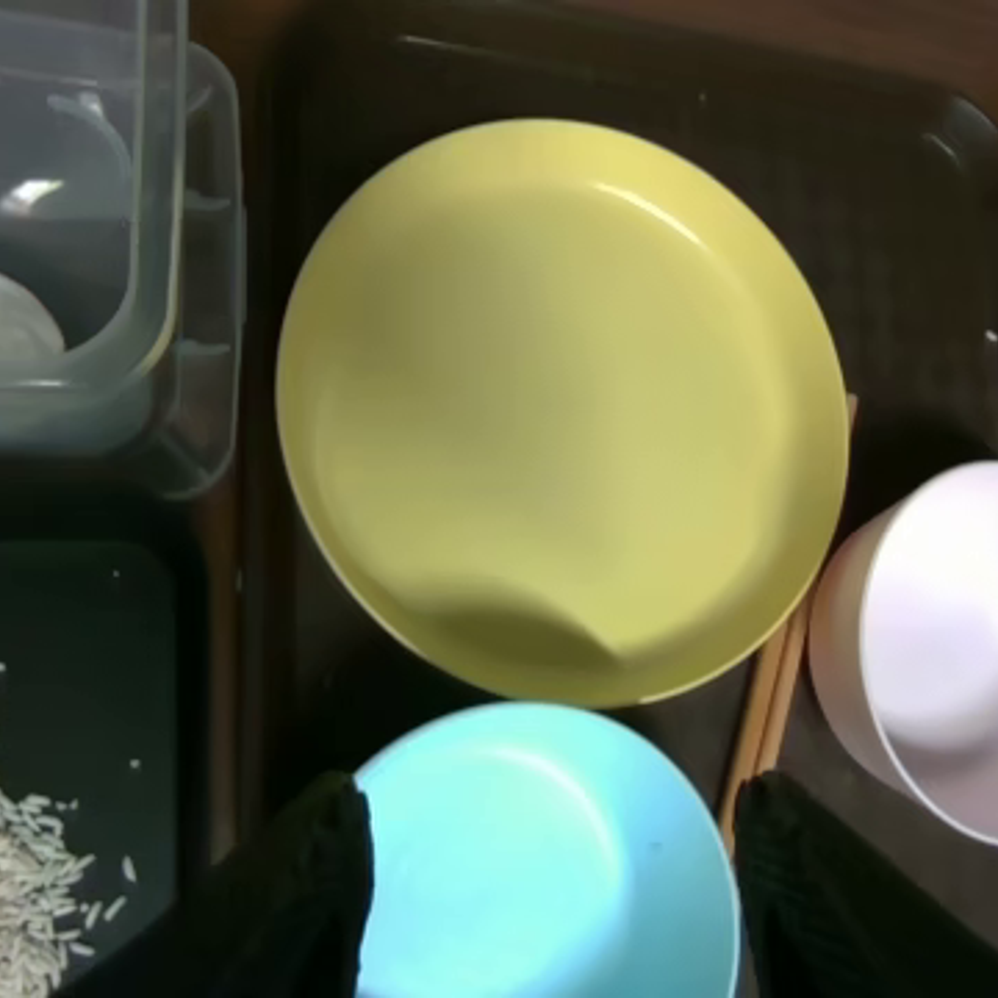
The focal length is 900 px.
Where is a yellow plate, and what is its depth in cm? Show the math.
Location: (555, 403)
Edge pixels: (348, 200), (775, 627)
Apparent size = sqrt((775 - 348)^2 + (627 - 200)^2) = 604 px
Actual size ≈ 18.5 cm
Depth = focal length * actual size / apparent size = 900 * 18.5 / 604 = 27.6 cm
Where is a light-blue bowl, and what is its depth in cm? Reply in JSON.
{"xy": [528, 816], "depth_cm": 26.7}
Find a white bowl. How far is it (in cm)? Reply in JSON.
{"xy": [996, 652], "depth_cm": 32.6}
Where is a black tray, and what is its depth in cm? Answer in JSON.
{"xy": [109, 638], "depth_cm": 24.1}
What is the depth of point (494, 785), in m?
0.27
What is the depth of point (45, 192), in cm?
25.2
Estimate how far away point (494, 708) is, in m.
0.22
